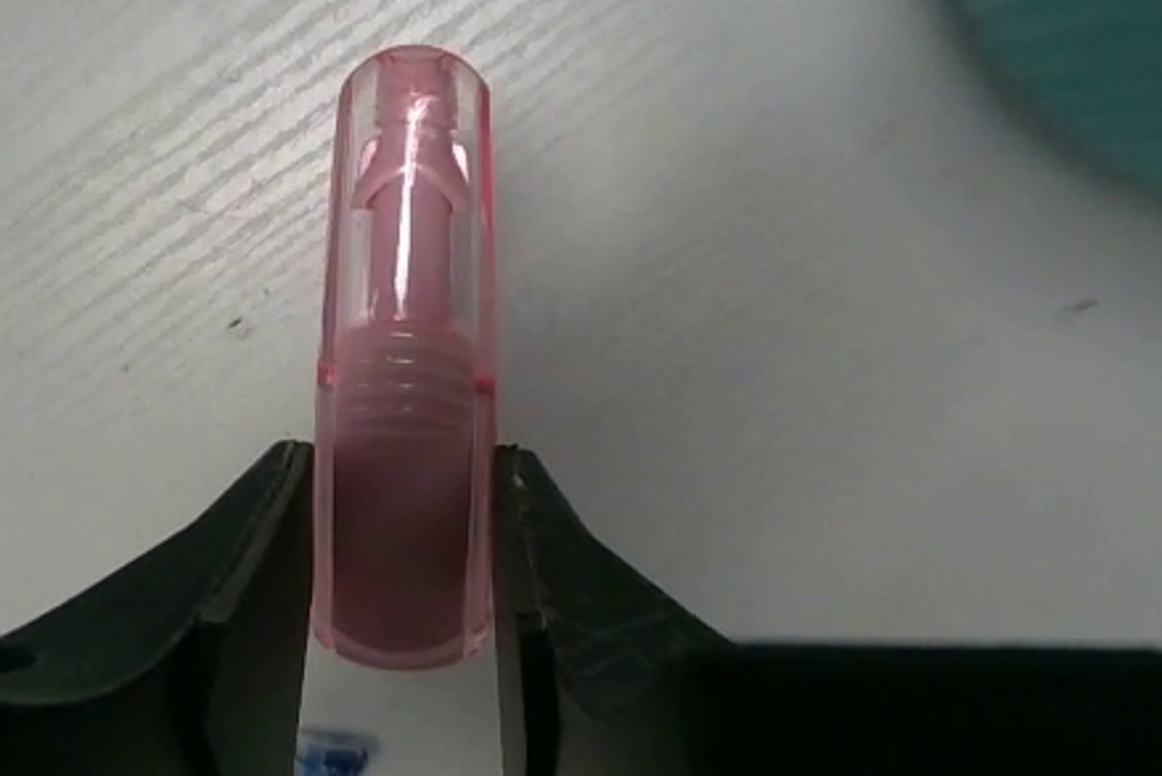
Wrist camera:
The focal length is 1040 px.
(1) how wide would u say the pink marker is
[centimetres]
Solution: 2.4 cm or so.
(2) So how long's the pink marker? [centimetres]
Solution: 8.6 cm end to end.
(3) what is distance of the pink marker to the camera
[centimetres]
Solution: It's roughly 14.0 cm from the lens.
